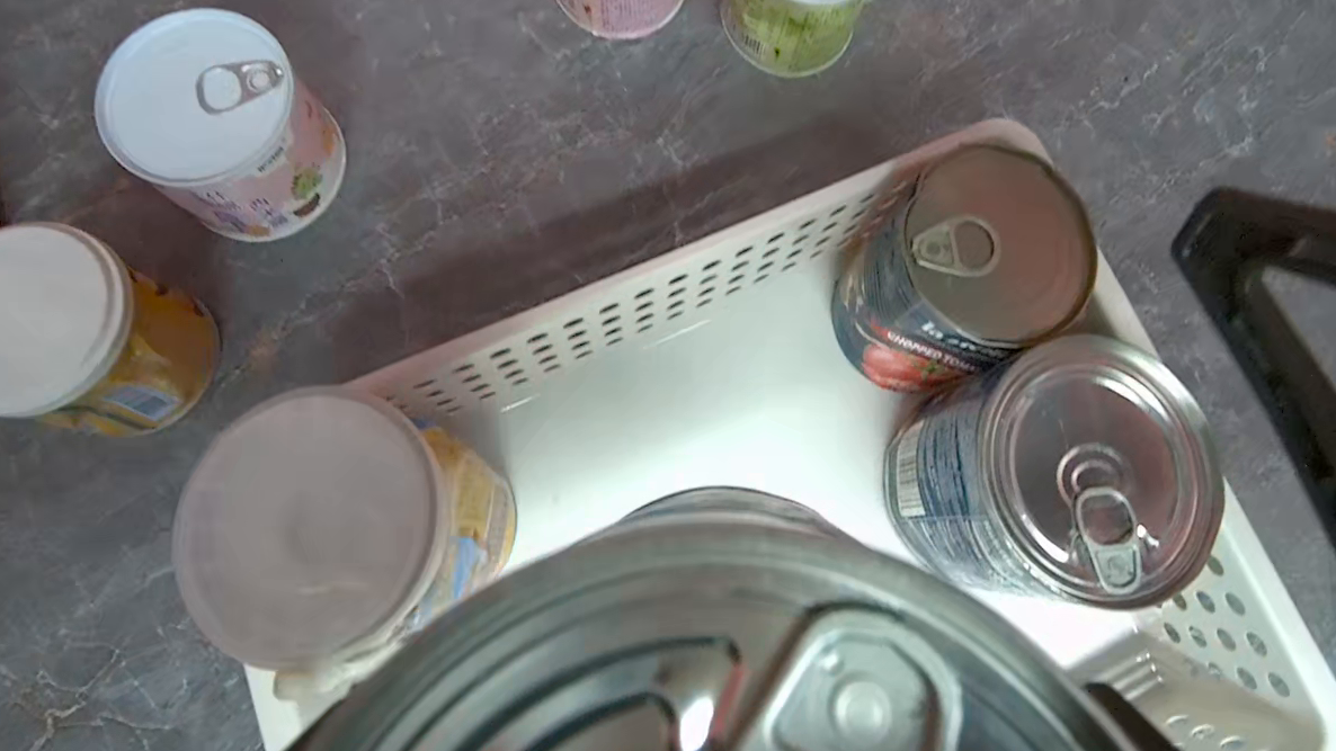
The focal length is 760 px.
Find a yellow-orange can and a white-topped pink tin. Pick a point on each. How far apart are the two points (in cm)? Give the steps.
Yellow-orange can: pixel (45, 328), depth ≈ 26.8 cm
White-topped pink tin: pixel (208, 117), depth ≈ 31.0 cm
Difference across the image ≈ 8.5 cm
Depth difference = 31.0 − 26.8 = 4.2 cm
Distance = √(difference across the image² + depth difference²) = √(8.5² + 4.2²) = 9.5 cm
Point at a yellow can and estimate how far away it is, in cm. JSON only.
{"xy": [338, 528], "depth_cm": 19.7}
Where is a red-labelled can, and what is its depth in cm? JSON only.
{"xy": [969, 269], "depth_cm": 27.4}
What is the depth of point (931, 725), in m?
0.064
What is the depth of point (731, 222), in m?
0.386
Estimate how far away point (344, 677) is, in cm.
21.6
